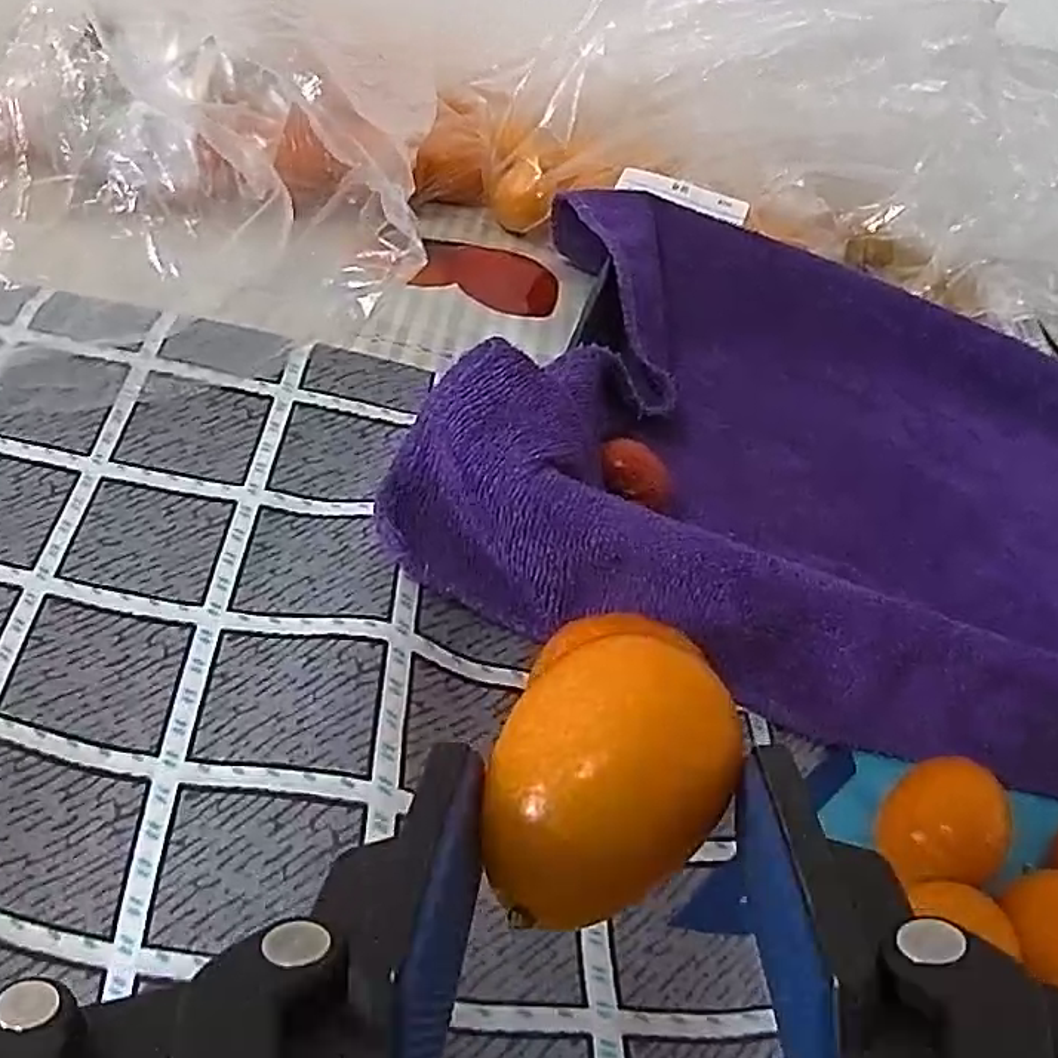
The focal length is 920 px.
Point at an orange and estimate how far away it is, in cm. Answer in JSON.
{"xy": [612, 787], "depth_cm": 10.5}
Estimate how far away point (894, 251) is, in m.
0.398
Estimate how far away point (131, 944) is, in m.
0.127
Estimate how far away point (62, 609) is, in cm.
17.1
